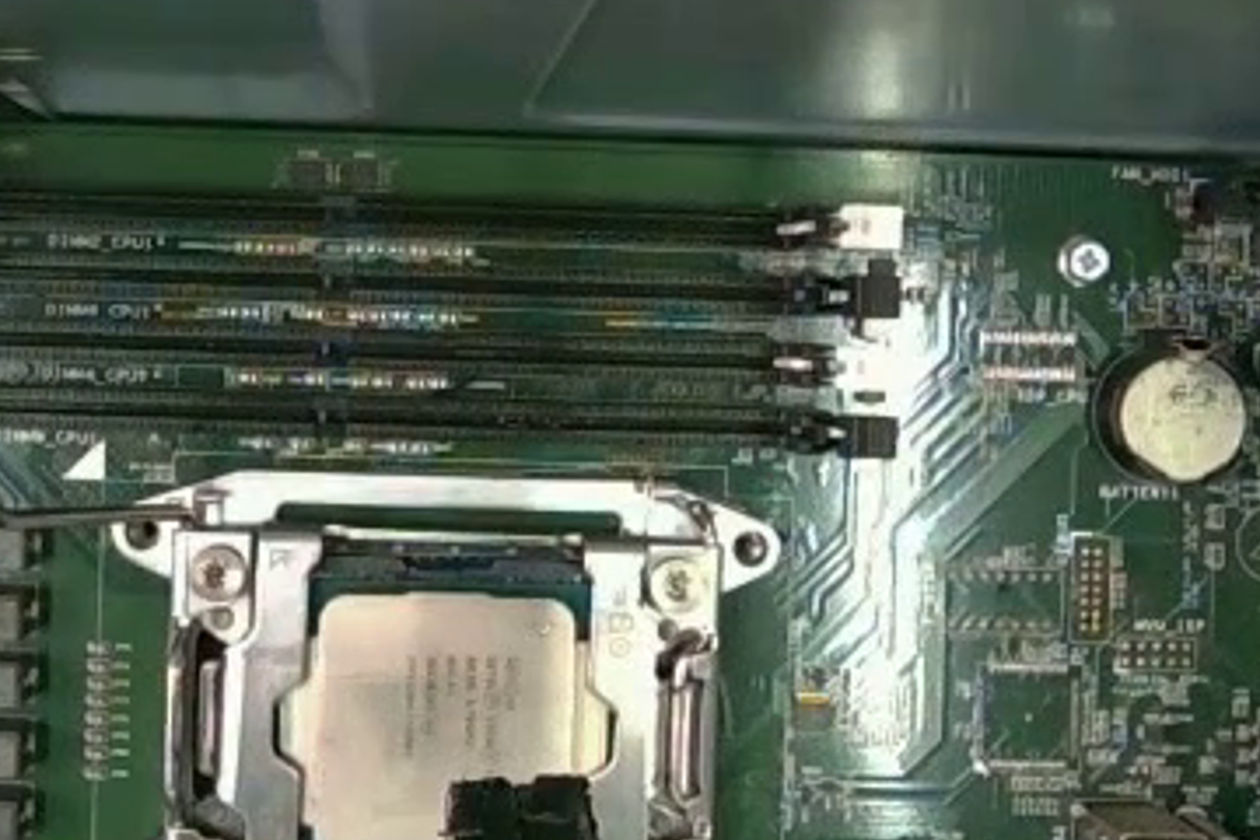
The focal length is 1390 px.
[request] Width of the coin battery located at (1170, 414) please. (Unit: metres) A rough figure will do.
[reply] The real width of the coin battery located at (1170, 414) is roughly 0.02 m.
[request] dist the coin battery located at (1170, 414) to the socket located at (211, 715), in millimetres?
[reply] Between the coin battery located at (1170, 414) and the socket located at (211, 715), the distance is 156 mm.
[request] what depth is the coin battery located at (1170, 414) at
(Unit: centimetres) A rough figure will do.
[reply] From the viewpoint of this photo, the coin battery located at (1170, 414) is 22 cm away.
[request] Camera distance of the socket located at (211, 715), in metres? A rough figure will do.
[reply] The camera is separated from the socket located at (211, 715) by 0.21 m.
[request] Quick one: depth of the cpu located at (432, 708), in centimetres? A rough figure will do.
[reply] The distance from the camera to the cpu located at (432, 708) is 21 cm.
